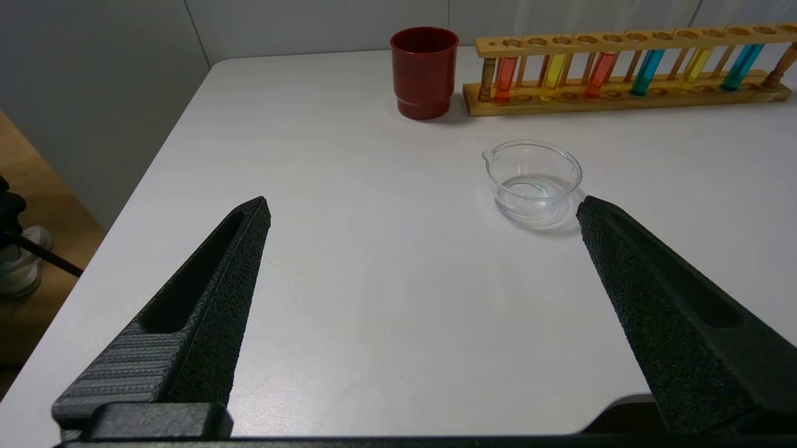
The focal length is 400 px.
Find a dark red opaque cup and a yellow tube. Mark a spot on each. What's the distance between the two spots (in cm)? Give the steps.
Dark red opaque cup: pixel (421, 92), depth ~ 48.9 cm
Yellow tube: pixel (557, 58), depth ~ 47.6 cm
Difference in the image plane ~ 16.5 cm
Depth difference = 48.9 - 47.6 = 1.3 cm
Total distance = sqrt(difference in the image plane**2 + depth difference**2) = sqrt(16.5**2 + 1.3**2) = 16.6 cm
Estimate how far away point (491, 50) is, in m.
0.453
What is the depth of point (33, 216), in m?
1.594
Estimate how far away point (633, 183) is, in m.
0.413
